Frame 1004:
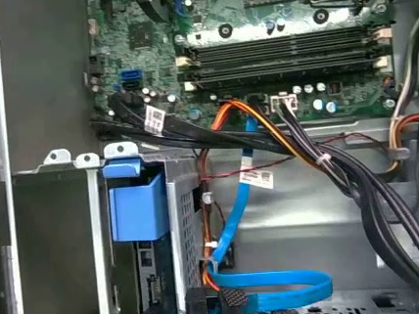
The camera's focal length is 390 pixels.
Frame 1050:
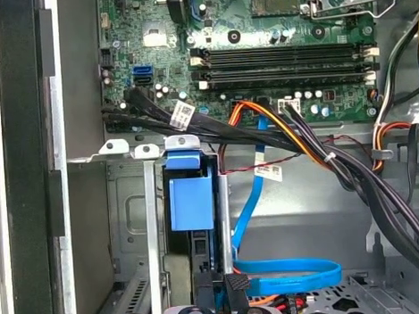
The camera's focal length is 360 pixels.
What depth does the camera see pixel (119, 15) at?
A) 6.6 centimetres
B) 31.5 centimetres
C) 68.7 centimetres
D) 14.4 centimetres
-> B) 31.5 centimetres
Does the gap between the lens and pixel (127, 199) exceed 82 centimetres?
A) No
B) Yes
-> A) No
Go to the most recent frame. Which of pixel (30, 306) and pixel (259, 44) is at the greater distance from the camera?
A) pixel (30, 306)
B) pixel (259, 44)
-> B) pixel (259, 44)
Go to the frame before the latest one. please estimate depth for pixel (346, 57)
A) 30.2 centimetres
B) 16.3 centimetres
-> A) 30.2 centimetres
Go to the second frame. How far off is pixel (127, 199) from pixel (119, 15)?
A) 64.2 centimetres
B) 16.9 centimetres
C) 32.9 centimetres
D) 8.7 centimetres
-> B) 16.9 centimetres
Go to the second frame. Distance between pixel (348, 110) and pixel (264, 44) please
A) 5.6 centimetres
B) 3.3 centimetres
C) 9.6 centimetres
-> C) 9.6 centimetres
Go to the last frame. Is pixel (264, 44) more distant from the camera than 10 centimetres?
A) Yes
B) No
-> A) Yes
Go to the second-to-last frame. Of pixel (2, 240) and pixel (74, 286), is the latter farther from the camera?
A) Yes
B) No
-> A) Yes
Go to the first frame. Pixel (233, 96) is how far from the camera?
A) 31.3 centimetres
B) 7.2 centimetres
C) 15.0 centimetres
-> A) 31.3 centimetres
